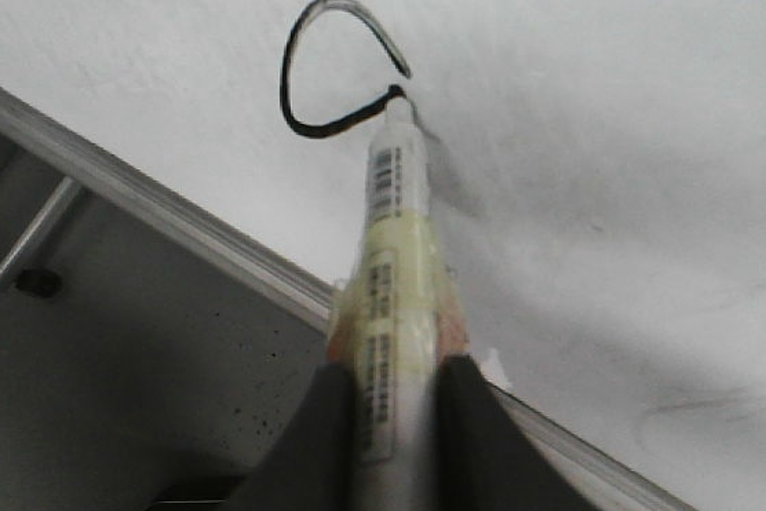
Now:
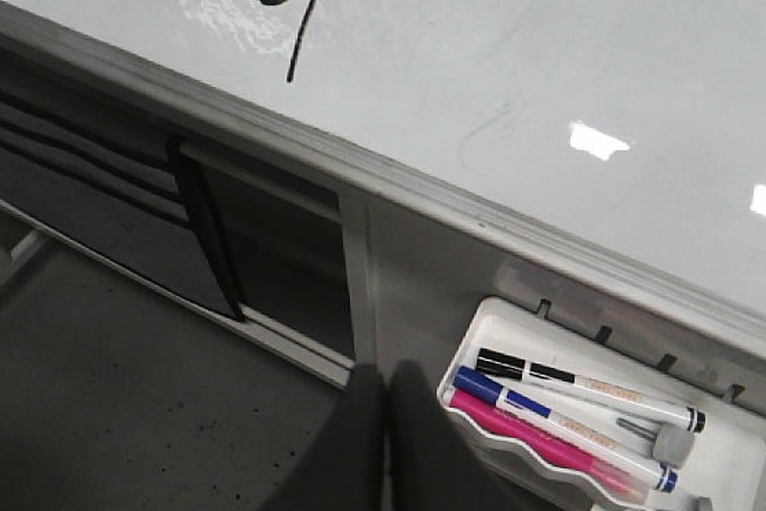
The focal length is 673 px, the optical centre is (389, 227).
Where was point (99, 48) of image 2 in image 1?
[75, 143]
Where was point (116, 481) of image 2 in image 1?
[233, 366]
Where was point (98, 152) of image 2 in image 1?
hidden
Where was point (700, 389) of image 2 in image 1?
out of view
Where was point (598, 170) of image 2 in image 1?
out of view
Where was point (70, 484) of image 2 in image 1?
[191, 366]
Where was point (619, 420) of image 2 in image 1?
out of view
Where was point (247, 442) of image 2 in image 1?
hidden
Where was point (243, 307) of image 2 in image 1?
hidden
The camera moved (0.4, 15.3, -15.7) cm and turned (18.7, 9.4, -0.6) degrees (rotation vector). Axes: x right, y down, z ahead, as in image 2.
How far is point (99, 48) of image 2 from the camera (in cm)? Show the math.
Match in image 1: (75, 143)
Lens distortion: small
With the camera's turn undone = (75, 143) rotated by (-18.7, -9.4, 0.6) degrees = (-78, 364)
Parallax in y = 364 - 48 = 316 px
Pixels from centre = 364 - 227 = 137 px
Depth = (focal length * move down - pixels from centre * move ahead) / parallax = (673 * 15.3 - 137 * (-15.7)) / 316 = (10296.9 - (-2150.9)) / 316 = 12447.8 / 316 = 39.4 cm
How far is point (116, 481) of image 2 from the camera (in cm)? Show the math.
Match in image 1: (233, 366)
Lens distortion: small
With the camera's turn undone = (233, 366) rotated by (-18.7, -9.4, 0.6) degrees = (75, 636)
Parallax in y = 636 - 481 = 155 px
Pixels from centre = 636 - 227 = 409 px
Depth = (focal length * move down - pixels from centre * move ahead) / parallax = (673 * 15.3 - 409 * (-15.7)) / 155 = (10296.9 - (-6421.3)) / 155 = 16718.2 / 155 = 107.9 cm
